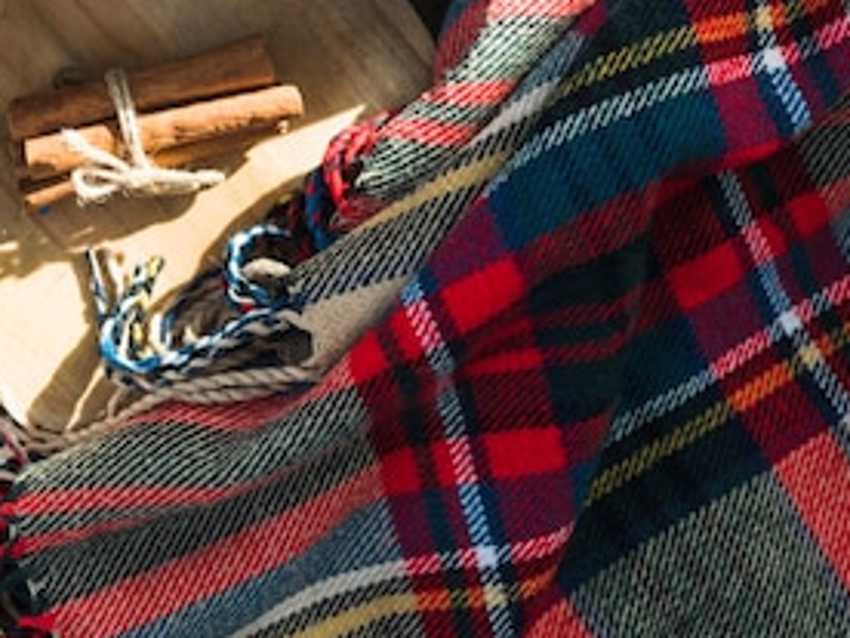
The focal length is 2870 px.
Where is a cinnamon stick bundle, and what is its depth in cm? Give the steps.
Location: (161, 118)
Endpoints: (13, 152), (297, 87)
Size in pixels = √((297 - 13)² + (152 - 87)²) = 291 px
Real size ≈ 8.4 cm
Distance = focal length · real size / size in pixels = 2870 · 8.4 / 291 = 82.8 cm
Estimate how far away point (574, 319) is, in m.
0.84
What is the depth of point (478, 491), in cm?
83.8
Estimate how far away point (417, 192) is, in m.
0.82
